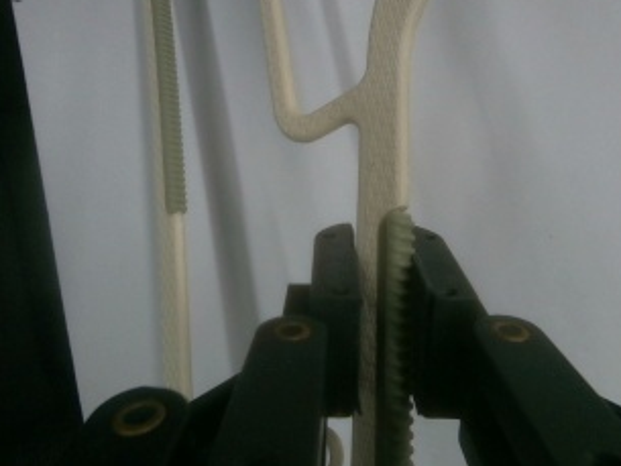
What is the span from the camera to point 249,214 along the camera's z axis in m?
0.172

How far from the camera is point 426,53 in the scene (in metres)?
0.194

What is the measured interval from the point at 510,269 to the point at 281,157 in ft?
0.345

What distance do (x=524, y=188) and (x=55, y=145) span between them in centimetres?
18.9

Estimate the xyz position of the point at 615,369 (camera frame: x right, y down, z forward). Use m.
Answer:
(0.129, 0.058, 0.179)

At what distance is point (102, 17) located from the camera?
0.587 ft

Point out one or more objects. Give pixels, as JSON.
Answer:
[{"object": "hanger", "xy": [383, 117]}]

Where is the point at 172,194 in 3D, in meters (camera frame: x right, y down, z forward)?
(-0.052, -0.015, 0.169)

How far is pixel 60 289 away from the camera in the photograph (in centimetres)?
16.1

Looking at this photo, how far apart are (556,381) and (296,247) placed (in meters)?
0.121

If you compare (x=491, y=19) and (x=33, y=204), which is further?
(x=491, y=19)

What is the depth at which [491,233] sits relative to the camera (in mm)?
183

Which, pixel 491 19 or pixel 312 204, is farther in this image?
pixel 491 19

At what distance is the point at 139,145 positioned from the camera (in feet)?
0.563

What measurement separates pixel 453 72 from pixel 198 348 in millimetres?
158

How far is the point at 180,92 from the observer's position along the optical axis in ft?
0.580

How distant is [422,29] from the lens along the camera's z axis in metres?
0.196
